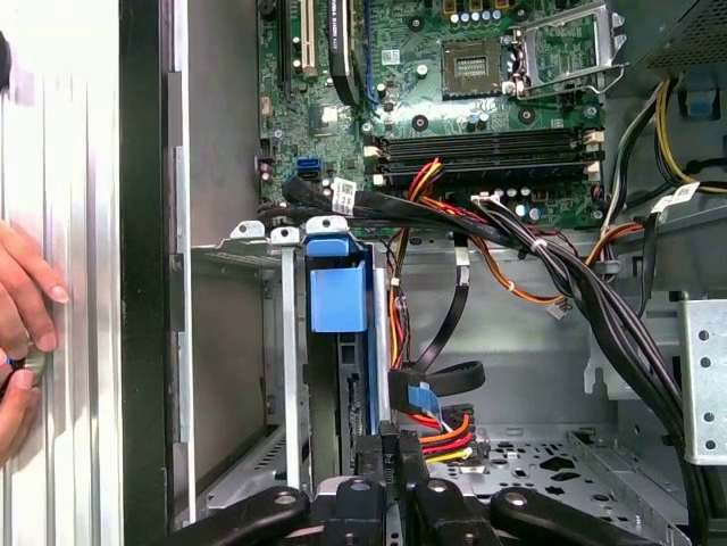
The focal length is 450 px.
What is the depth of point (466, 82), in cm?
32.1
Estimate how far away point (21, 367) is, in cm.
35.2
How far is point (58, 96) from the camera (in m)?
0.38
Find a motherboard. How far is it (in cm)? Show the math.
Location: (377, 88)
Edges: (260, 114), (601, 114)
Span in pixels = 601 - 260 = 341 px
Physical span ≈ 24.3 cm
Depth = focal length × physical span / span in pixels = 450 × 24.3 / 341 = 32.1 cm
